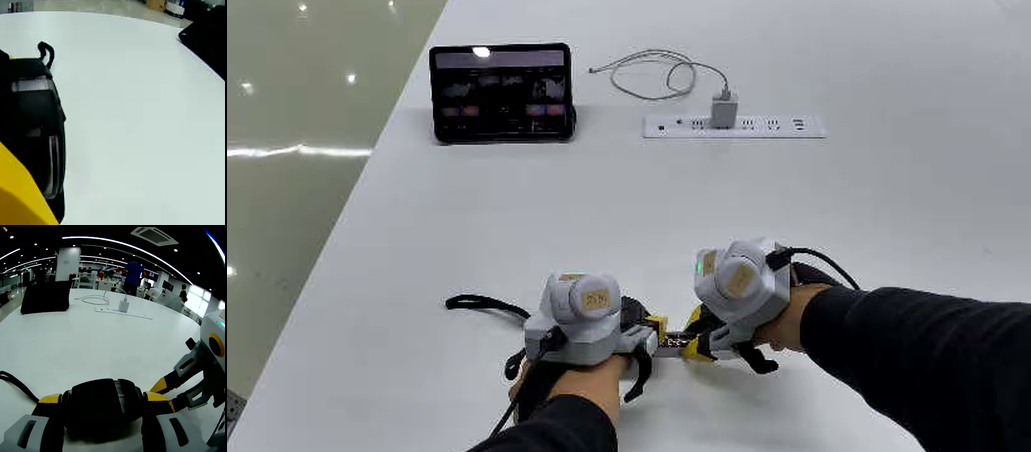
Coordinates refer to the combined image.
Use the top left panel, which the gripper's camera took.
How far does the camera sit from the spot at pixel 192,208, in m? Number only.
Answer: 0.175
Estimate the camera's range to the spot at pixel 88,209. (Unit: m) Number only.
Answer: 0.149
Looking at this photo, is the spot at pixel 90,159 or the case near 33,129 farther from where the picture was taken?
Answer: spot at pixel 90,159
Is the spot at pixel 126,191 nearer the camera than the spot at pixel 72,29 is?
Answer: yep
